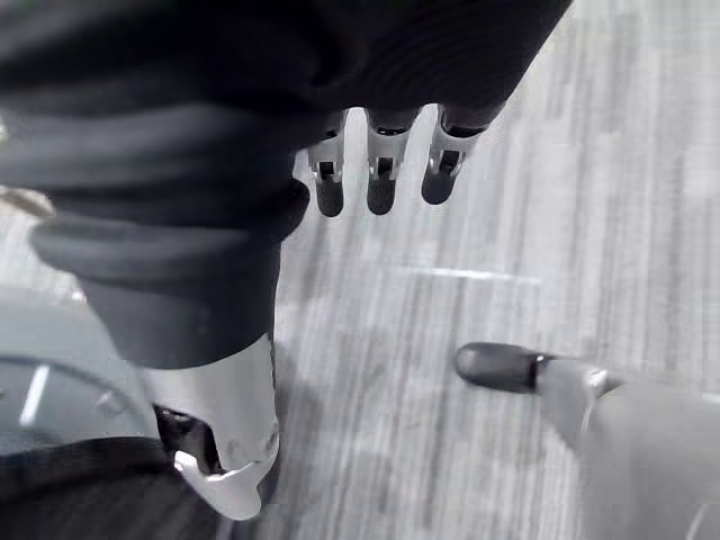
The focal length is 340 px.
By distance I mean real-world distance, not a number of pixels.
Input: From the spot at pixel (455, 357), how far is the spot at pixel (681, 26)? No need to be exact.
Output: approximately 652 mm
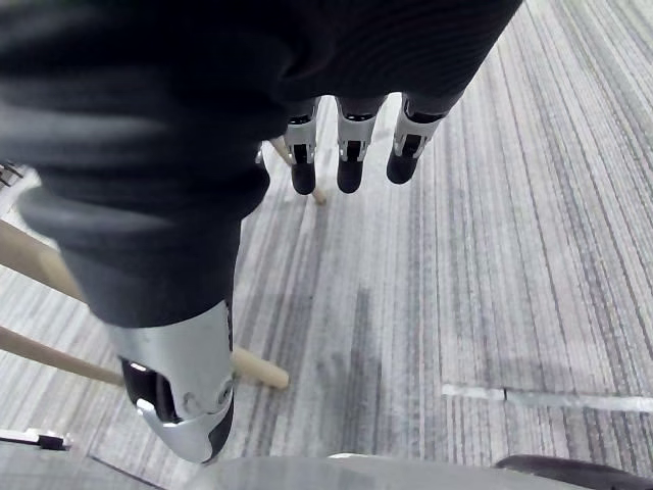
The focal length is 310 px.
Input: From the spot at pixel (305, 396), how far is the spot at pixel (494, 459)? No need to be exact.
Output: approximately 218 mm
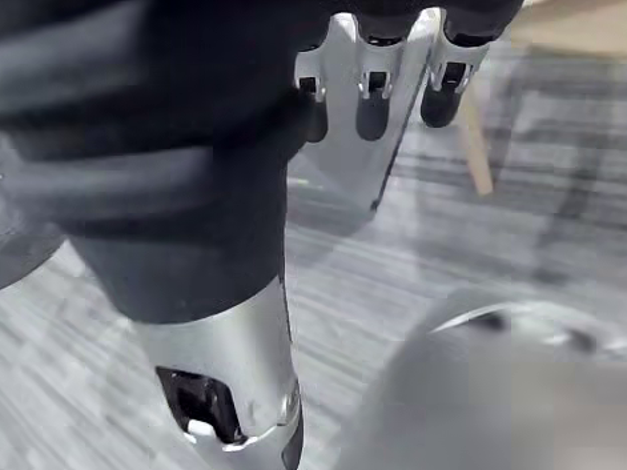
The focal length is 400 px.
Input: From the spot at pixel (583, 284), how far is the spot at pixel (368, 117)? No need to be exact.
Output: approximately 511 mm
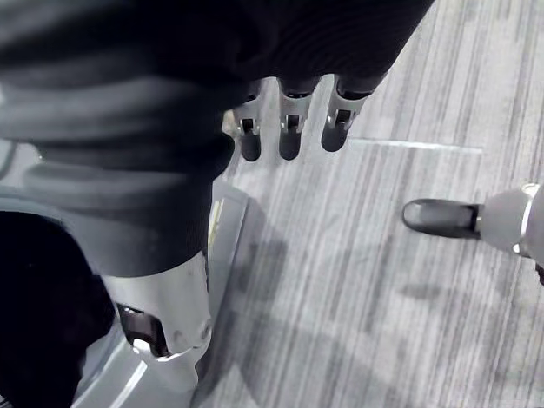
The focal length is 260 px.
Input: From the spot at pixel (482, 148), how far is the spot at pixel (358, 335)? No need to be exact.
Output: approximately 430 mm
